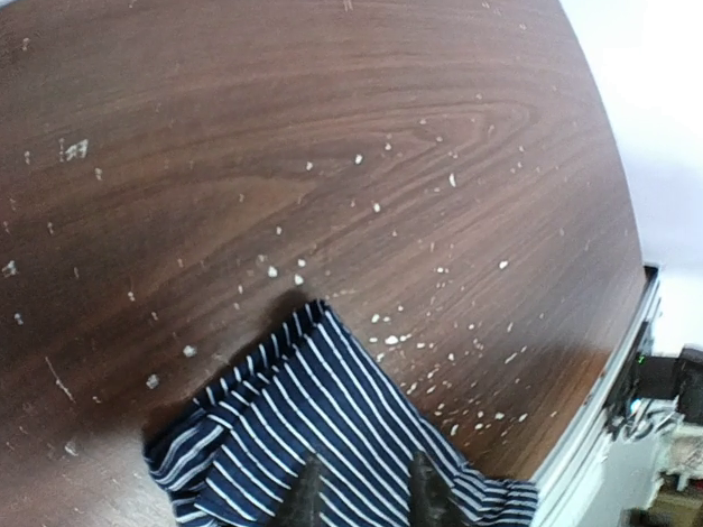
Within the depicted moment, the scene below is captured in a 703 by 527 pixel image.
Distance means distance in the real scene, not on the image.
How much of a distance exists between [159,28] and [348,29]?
4.03 inches

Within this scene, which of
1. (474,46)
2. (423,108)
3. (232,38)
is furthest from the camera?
(474,46)

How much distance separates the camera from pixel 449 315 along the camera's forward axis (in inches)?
8.15

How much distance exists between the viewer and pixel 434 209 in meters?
0.207

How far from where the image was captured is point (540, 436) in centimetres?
26.0

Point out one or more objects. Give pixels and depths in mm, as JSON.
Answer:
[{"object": "striped cloth", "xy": [318, 409], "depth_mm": 149}]

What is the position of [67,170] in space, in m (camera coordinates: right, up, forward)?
(-0.106, 0.035, 0.111)

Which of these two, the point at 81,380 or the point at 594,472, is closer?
the point at 81,380

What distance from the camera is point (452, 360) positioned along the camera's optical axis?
20.6 cm

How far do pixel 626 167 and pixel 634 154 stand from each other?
26mm

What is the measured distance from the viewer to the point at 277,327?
0.153m

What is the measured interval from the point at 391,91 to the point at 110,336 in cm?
18.4

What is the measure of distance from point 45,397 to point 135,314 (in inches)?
1.93

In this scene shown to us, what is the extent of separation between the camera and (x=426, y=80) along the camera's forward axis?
21.4cm

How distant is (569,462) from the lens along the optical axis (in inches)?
11.59

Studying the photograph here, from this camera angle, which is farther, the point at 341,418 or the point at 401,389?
the point at 401,389

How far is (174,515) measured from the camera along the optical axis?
0.391 ft

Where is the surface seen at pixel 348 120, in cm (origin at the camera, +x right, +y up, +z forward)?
(-0.2, 7.2, 18.0)
